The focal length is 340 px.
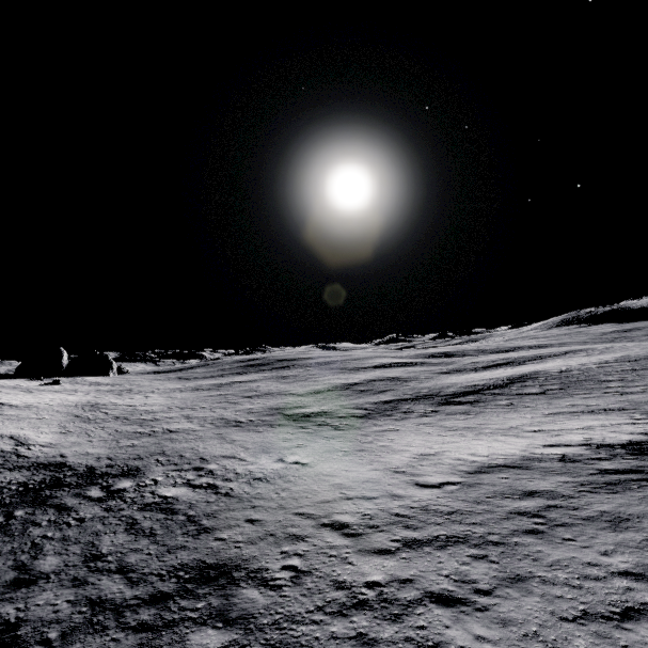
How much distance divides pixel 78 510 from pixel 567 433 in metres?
25.4

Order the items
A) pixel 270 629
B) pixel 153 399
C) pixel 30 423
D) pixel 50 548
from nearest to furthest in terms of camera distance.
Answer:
pixel 270 629
pixel 50 548
pixel 30 423
pixel 153 399

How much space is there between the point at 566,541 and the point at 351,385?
36706 mm

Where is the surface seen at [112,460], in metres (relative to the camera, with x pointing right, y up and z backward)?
(-13.66, -8.94, -22.42)

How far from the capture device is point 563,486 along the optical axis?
13.1 metres

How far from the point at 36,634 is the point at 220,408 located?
96.0ft

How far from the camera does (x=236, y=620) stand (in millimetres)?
8602

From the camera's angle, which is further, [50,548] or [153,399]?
[153,399]

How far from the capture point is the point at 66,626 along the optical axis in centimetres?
928

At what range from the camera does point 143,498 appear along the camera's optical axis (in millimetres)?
16705

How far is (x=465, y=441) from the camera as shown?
2021cm

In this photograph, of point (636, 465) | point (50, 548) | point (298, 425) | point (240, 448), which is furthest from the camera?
point (298, 425)

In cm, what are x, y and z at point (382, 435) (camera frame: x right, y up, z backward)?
(412, -783, -2369)

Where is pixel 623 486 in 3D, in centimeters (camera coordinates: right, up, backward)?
(1127, -614, -1256)

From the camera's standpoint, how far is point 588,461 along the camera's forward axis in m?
15.1

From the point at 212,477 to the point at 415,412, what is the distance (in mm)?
17537

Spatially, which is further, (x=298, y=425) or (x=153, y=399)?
(x=153, y=399)

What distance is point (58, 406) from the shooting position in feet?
132

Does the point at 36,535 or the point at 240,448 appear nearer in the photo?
the point at 36,535

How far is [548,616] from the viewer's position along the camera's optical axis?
7.38m

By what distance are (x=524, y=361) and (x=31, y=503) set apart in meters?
55.0

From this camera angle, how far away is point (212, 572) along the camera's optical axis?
10.7m

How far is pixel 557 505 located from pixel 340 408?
23234 millimetres
